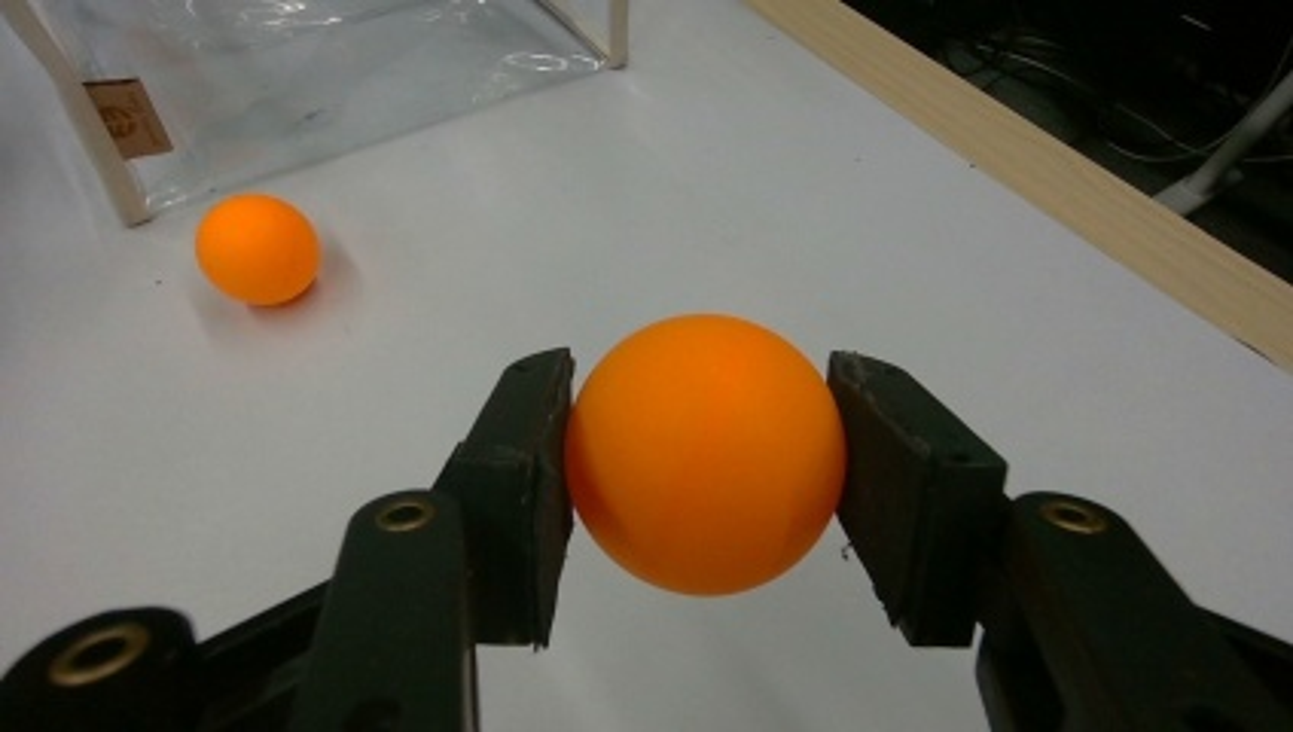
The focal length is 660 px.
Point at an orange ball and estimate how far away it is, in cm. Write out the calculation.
Pixel: (705, 431)
Edges: (606, 356), (803, 553)
Apparent size = sqrt((803 - 606)^2 + (553 - 356)^2) = 279 px
True size: about 3.7 cm
Depth = focal length * true size / apparent size = 660 * 3.7 / 279 = 8.8 cm
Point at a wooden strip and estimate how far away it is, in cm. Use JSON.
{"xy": [1236, 297], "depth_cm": 31.6}
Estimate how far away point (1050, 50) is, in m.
1.616
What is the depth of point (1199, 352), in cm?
26.8
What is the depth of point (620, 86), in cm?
35.2
